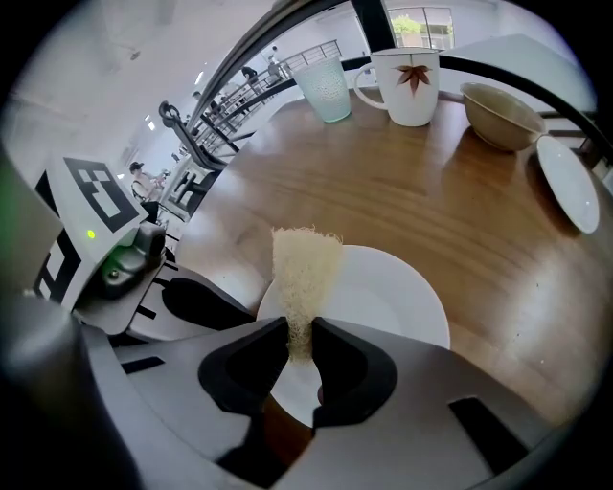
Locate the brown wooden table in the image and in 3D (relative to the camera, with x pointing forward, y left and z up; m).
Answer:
[431,191], at (0.102, -0.114, 0.050)

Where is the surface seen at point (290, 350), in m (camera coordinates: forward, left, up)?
(0.098, 0.011, -0.080)

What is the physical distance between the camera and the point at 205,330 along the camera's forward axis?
79 millimetres

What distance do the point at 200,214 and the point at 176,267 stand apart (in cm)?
27.3

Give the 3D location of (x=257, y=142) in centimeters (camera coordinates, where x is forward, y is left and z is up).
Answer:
(31.9, 12.4, 27.4)

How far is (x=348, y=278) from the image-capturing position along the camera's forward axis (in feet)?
0.346

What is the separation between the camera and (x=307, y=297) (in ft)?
0.334

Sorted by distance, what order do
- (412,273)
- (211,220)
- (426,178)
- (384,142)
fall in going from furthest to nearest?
1. (211,220)
2. (384,142)
3. (426,178)
4. (412,273)

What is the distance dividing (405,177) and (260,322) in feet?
0.591

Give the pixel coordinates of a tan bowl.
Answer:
(503, 115)

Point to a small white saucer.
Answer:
[567, 182]

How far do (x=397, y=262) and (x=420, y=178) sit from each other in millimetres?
92

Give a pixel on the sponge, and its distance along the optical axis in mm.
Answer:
(305, 278), 103 mm

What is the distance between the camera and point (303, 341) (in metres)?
0.097

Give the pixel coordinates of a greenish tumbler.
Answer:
[326,86]

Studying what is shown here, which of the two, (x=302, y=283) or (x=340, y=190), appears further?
(x=340, y=190)

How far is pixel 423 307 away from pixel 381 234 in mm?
64

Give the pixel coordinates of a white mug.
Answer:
[411,86]

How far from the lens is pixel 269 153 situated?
0.257 meters

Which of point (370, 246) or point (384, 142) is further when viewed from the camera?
point (384, 142)

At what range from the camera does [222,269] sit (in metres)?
0.198

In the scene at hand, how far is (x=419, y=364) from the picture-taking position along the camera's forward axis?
0.040 meters

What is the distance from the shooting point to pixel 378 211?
12.1 centimetres
